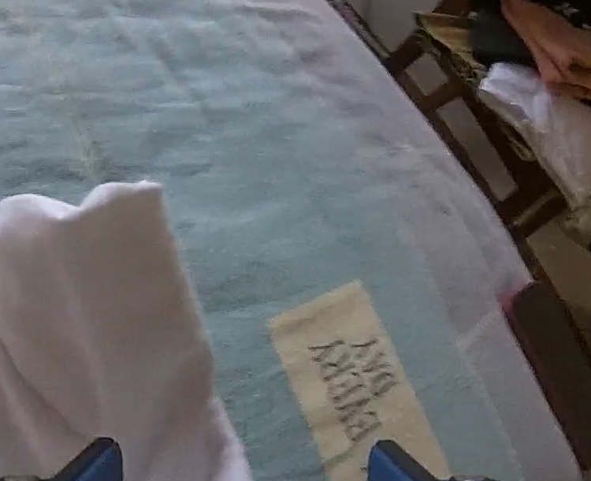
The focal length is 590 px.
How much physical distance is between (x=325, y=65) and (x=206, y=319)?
0.878 ft

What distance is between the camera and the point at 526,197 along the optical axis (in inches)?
36.79

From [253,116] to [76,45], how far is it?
121mm

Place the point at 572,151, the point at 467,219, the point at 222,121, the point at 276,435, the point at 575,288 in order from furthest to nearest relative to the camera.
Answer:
the point at 575,288, the point at 572,151, the point at 467,219, the point at 222,121, the point at 276,435

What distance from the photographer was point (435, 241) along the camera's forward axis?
1.372ft

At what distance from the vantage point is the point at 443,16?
0.96m

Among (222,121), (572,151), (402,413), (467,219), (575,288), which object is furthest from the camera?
(575,288)

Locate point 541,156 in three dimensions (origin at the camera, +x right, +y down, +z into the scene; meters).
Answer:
(0.381, -0.137, 0.853)

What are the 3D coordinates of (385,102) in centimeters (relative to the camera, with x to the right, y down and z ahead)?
(7.8, -11.9, 49.3)

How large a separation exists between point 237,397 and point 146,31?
249 mm

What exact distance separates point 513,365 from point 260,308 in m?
0.21

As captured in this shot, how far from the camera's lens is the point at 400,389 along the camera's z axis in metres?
0.32

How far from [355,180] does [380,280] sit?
0.08 m

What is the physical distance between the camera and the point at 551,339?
1.517 feet

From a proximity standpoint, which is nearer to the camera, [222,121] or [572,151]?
[222,121]

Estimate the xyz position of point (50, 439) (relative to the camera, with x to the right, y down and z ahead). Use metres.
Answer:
(-0.082, 0.065, 0.177)

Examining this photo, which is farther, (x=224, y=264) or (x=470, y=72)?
(x=470, y=72)

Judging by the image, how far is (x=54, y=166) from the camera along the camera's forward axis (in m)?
0.28

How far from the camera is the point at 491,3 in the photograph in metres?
0.98

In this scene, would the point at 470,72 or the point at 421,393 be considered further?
the point at 470,72

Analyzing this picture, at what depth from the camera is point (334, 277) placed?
336 millimetres

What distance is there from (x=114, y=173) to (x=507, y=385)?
0.949 feet

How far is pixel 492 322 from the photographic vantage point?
0.41m
